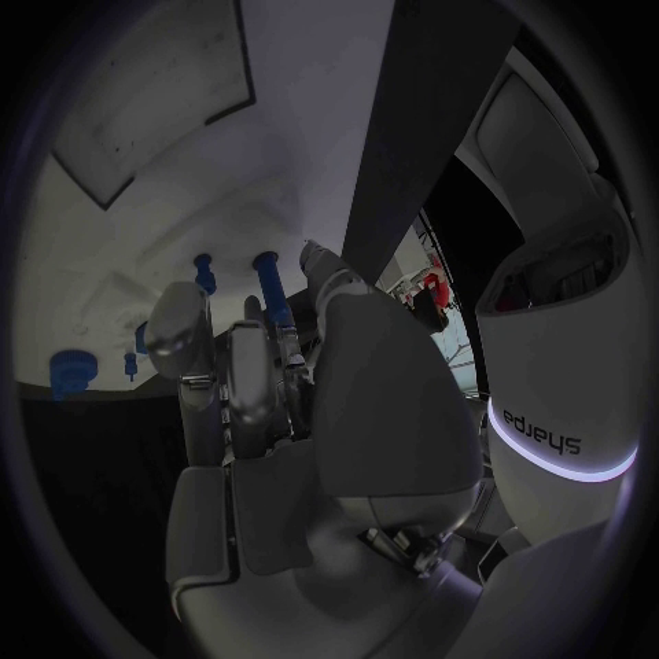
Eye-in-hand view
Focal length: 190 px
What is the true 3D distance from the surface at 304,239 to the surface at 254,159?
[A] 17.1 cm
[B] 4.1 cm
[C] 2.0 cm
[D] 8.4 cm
D

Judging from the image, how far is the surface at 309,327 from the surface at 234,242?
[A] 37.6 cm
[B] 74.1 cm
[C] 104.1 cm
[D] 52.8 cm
A

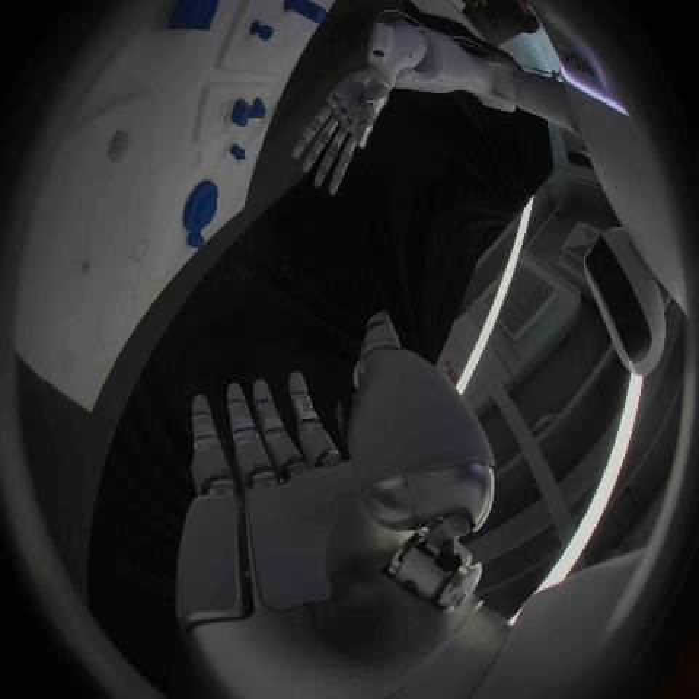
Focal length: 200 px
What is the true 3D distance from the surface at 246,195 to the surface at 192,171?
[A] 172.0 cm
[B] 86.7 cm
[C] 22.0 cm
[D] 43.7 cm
C

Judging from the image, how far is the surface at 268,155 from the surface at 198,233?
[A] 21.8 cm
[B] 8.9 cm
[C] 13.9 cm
A

